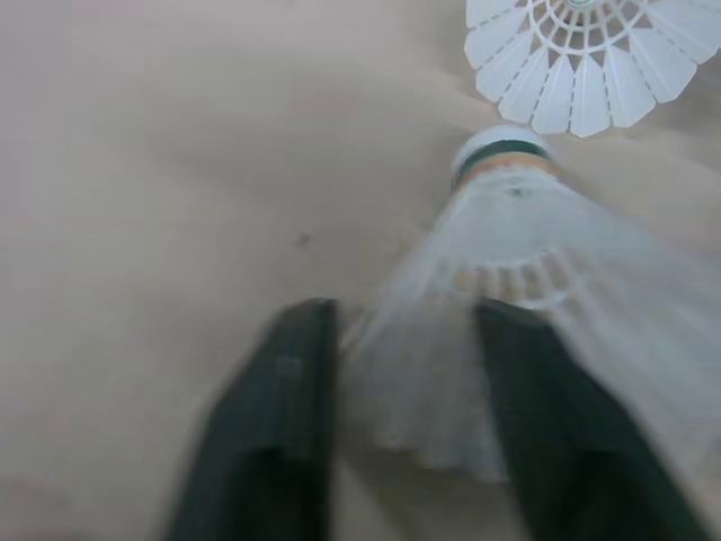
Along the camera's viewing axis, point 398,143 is 137 millimeters out.
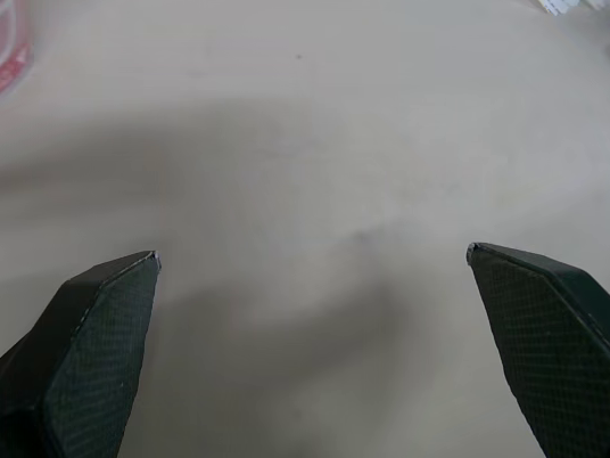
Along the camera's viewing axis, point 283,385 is 109 millimeters out.
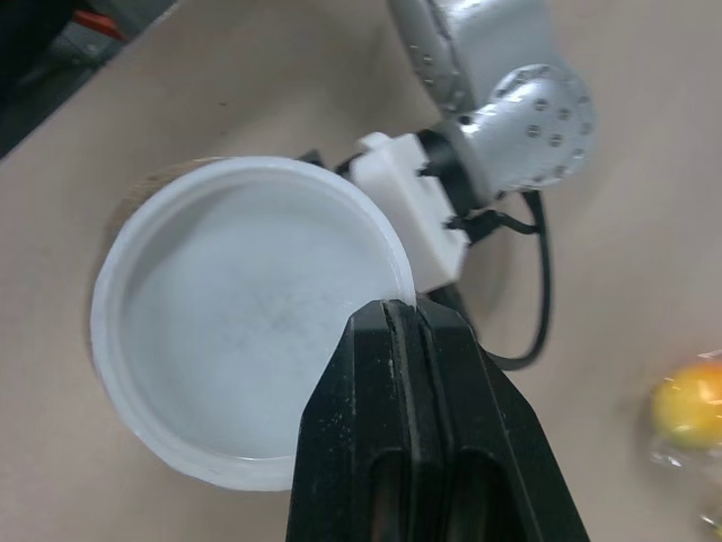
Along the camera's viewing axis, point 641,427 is 320 millimeters out.
